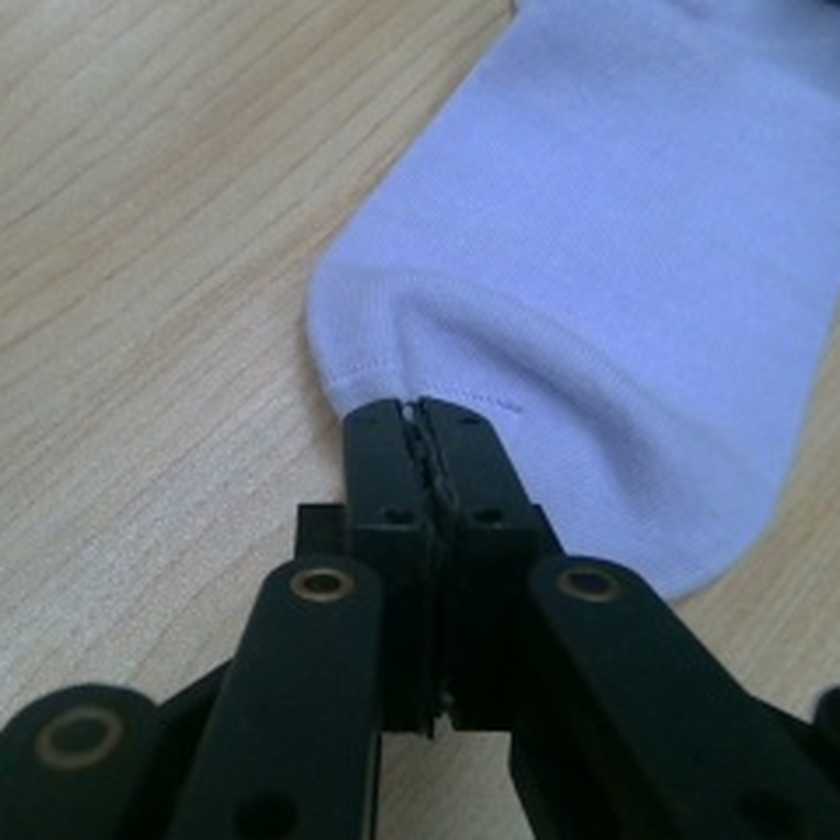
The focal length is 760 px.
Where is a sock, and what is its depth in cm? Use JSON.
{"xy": [582, 271], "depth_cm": 12.0}
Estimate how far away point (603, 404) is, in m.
0.10
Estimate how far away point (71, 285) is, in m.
0.12
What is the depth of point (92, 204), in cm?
12.9
